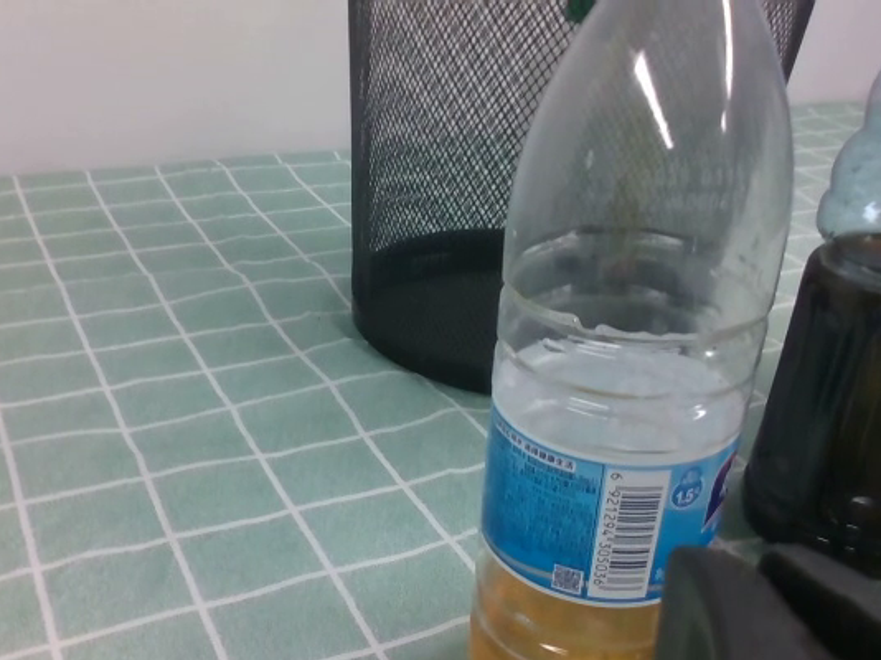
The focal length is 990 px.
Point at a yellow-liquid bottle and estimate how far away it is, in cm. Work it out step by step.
Pixel: (634, 414)
Endpoints: (495, 348), (750, 393)
Size in the image = sqrt((750 - 495)^2 + (393 - 348)^2) = 259 px
Physical size ≈ 6.0 cm
Distance from the camera = focal length * physical size / size in the image = 990 * 6.0 / 259 = 22.9 cm
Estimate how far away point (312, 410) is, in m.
0.444
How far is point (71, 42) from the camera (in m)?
0.651
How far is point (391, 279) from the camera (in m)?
0.484
